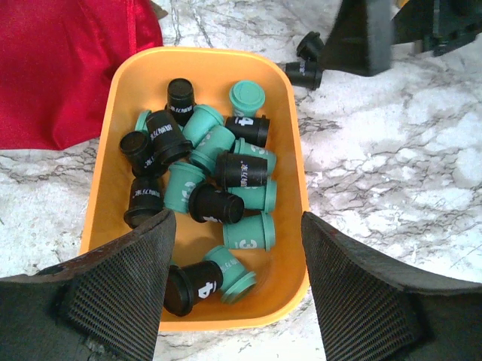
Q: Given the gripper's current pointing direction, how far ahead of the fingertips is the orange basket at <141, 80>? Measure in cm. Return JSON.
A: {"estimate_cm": 18}
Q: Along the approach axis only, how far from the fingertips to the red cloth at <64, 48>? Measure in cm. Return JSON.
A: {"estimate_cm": 21}
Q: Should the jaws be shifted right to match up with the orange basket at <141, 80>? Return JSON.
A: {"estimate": false}
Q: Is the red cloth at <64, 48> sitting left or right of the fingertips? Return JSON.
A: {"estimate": "left"}
